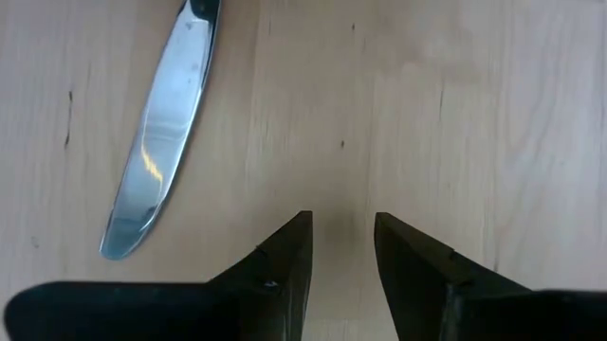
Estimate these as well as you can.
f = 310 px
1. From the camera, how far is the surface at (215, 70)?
Roughly 4.6 in.
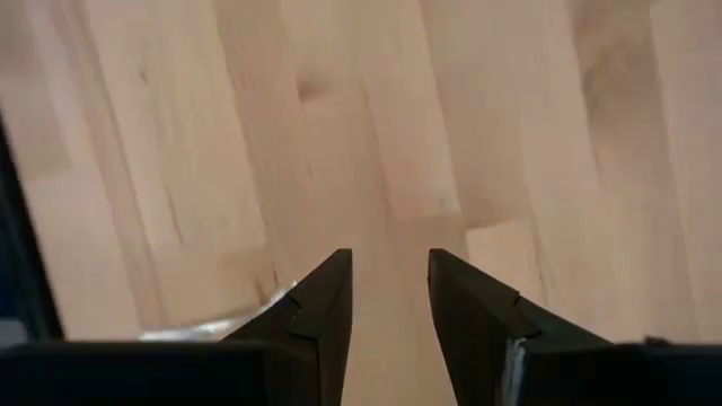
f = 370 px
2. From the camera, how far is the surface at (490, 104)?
Roughly 9.8 in.
